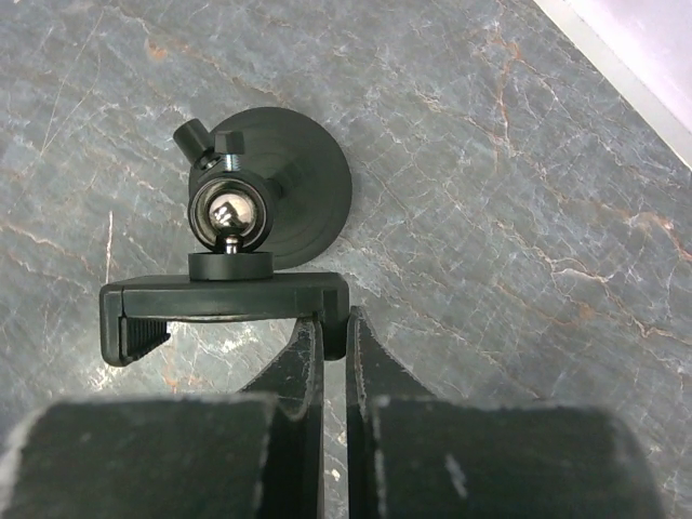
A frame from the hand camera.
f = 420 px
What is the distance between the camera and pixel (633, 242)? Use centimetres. 31.3 cm
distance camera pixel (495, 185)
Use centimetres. 32.0 cm
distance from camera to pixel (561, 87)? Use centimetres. 32.8 cm
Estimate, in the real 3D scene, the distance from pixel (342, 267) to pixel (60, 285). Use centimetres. 21.3 cm
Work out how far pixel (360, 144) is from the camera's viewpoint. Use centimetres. 32.5 cm
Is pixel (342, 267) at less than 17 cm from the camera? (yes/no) No
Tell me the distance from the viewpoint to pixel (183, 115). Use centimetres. 33.0 cm
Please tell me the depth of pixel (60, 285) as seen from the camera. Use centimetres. 31.5 cm
